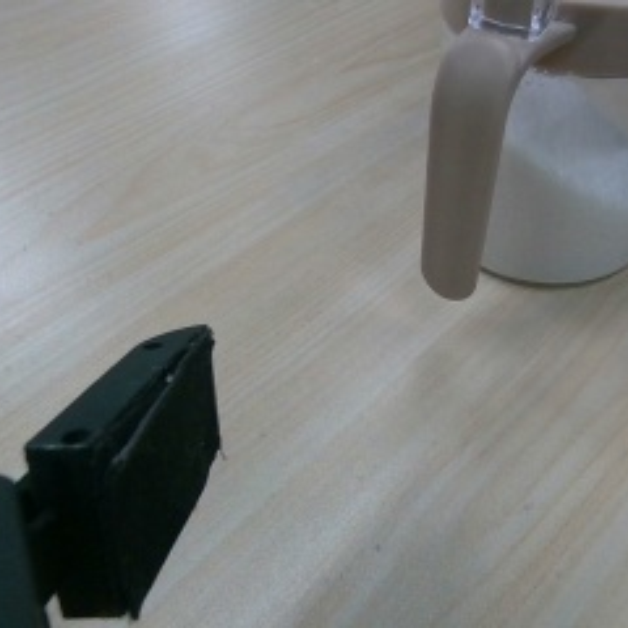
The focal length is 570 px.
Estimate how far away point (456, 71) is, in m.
0.12
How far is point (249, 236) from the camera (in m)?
0.22
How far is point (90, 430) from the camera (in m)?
0.06
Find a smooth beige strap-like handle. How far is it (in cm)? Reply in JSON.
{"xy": [490, 58], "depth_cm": 11.9}
